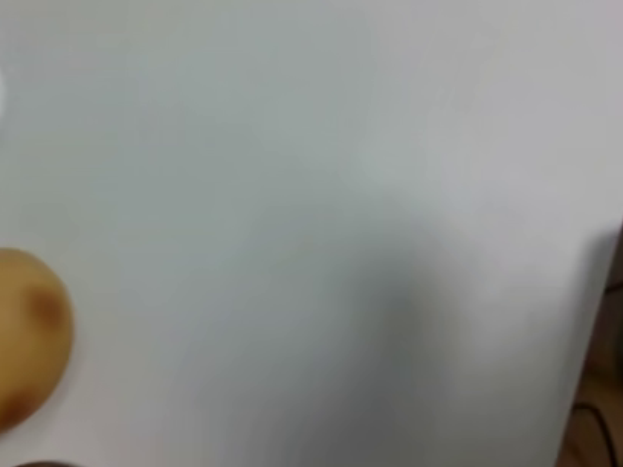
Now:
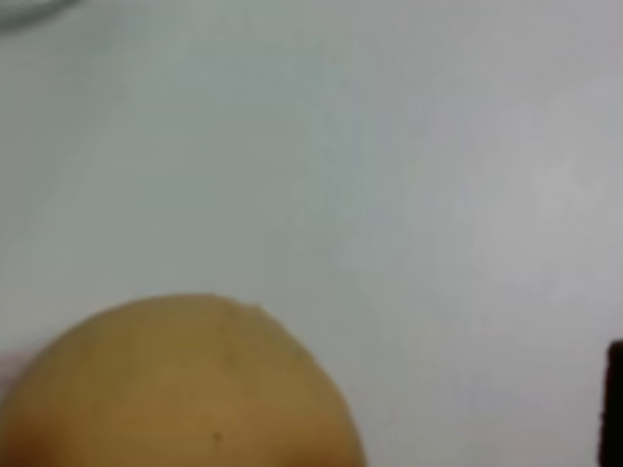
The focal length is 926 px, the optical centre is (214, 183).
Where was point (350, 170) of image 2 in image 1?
[80, 204]
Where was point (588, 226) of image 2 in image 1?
[180, 221]
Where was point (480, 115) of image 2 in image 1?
[134, 178]
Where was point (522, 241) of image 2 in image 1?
[153, 229]
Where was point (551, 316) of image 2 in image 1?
[165, 258]
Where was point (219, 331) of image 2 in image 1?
[9, 253]
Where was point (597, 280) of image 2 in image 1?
[184, 242]
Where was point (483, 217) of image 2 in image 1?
[136, 220]
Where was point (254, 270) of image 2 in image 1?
[39, 248]
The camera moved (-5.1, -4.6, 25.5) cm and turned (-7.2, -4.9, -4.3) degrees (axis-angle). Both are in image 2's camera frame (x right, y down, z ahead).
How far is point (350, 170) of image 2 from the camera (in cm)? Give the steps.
Match in image 1: (80, 204)
Lens distortion: small
With the camera's turn undone = (80, 204) rotated by (7.2, 4.9, 4.3) degrees = (163, 81)
Parallax in x = 163 - 350 = -187 px
Pixels from centre = 163 - 214 = -51 px
Depth = (focal length * move right - pixels from centre * move ahead) / parallax = (926 * (-5.1) - (-51) * 25.5) / (-187) = (-4722.6 - (-1300.5)) / (-187) = -3422.1 / (-187) = 18.3 cm
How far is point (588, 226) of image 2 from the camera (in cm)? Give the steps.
Match in image 1: (180, 221)
Lens distortion: small
With the camera's turn undone = (180, 221) rotated by (7.2, 4.9, 4.3) degrees = (261, 105)
Parallax in x = 261 - 588 = -327 px
Pixels from centre = 261 - 214 = 47 px
Depth = (focal length * move right - pixels from centre * move ahead) / parallax = (926 * (-5.1) - 47 * 25.5) / (-327) = (-4722.6 - 1198.5) / (-327) = -5921.1 / (-327) = 18.1 cm
